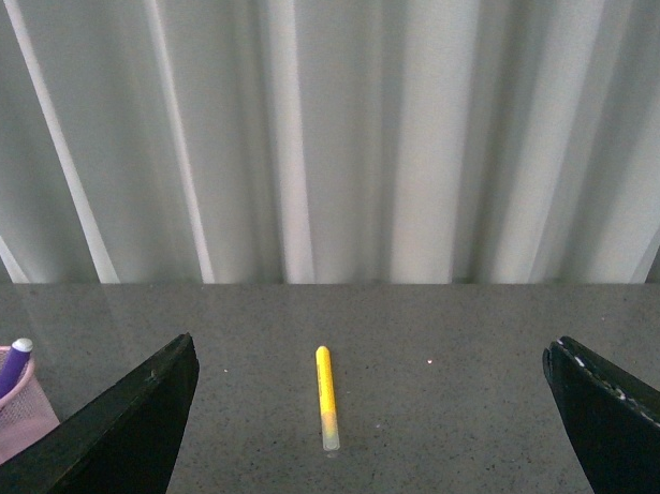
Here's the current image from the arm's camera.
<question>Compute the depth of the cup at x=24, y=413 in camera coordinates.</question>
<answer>Approximately 359 millimeters</answer>
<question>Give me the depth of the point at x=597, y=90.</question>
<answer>Approximately 539 millimeters</answer>
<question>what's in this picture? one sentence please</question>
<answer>a yellow marker lies on a dark grey surface in front of a pale curtain, with black gripper fingers on both sides and part of a pink mesh holder at the left.</answer>
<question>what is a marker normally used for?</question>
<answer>writing or drawing</answer>
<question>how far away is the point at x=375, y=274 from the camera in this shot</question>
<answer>Approximately 713 millimeters</answer>
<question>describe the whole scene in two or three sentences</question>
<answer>a dark grey surface with a few small specks has a yellow, marker-like stick lying near the middle. at the left edge there's a pink mesh container with a purple, white-tipped object sticking out of it. a pale grey curtain hangs behind, and two black gripper fingers reach in from the sides.</answer>
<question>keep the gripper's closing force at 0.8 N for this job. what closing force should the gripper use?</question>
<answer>0.8 N</answer>
